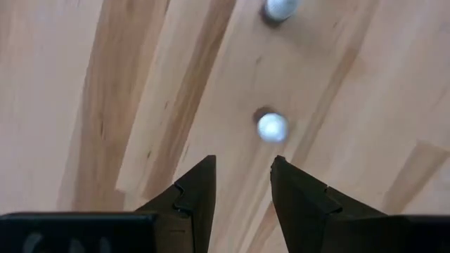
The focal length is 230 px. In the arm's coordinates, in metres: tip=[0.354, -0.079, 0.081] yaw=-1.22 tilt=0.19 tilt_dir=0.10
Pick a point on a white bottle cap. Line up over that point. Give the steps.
White bottle cap: pixel (271, 126)
Where the gripper would land: (235, 136)
Error right in the image ≈ 0.019 m
Error up in the image ≈ 0.014 m
Image right, in the arm's axes = (cos(yaw), sin(yaw)) = (cos(-1.22), sin(-1.22)) = (0.344, -0.939)
Image up, in the arm's axes = (-sin(yaw), cos(yaw)) = (0.939, 0.344)
Move = error right × image right + error up × image up = 0.019 × (0.344, -0.939) + 0.014 × (0.939, 0.344) = (0.020, -0.013) m
New position = tip + move = (0.354, -0.079) + (0.020, -0.013) = (0.374, -0.092) m
Length of the move = √(0.020² + (-0.013)²) = 0.024 m
Lined up before moving (within 0.02 m)? 0.024 ≥ 0.02, so no
